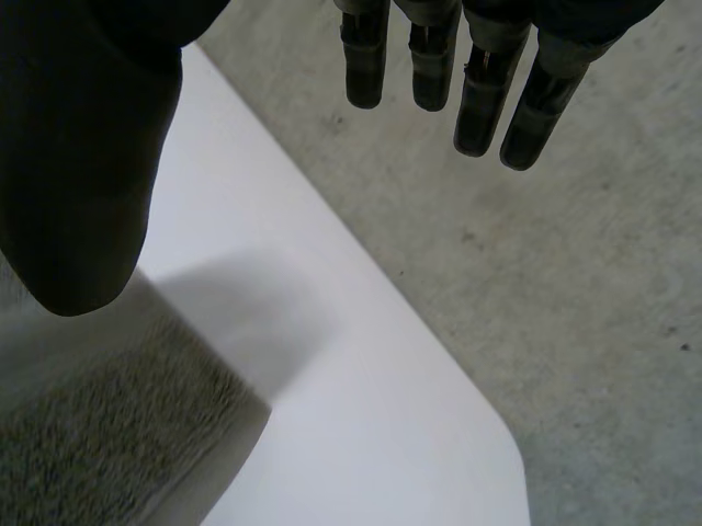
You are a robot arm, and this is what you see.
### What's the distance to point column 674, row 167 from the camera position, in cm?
41.9 centimetres

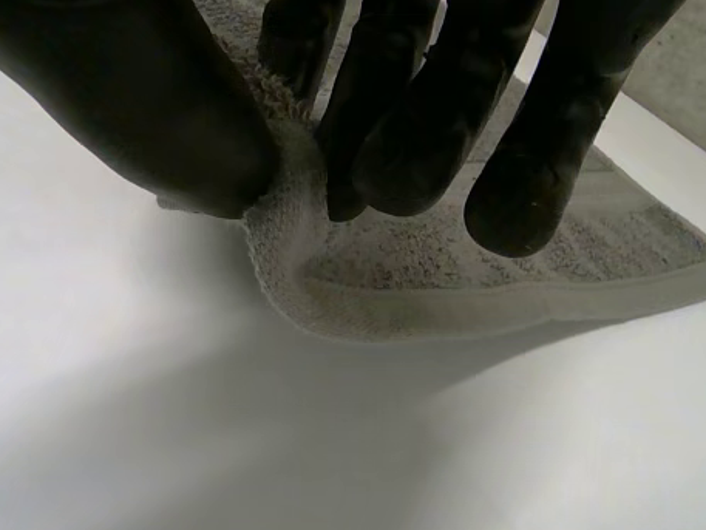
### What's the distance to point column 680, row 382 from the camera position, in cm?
25.9 centimetres

